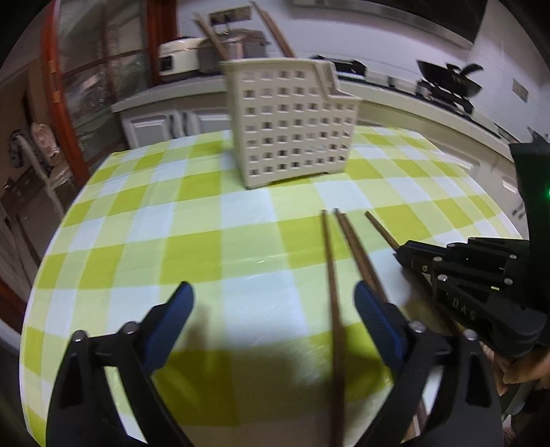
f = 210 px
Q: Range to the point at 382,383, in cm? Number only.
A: 10.2
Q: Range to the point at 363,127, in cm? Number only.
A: 43.0
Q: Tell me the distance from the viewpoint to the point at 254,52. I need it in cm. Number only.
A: 65.3
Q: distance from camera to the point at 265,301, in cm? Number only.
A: 15.3
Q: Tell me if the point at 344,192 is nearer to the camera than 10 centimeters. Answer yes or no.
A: no
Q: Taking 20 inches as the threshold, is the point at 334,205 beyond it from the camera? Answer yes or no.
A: no
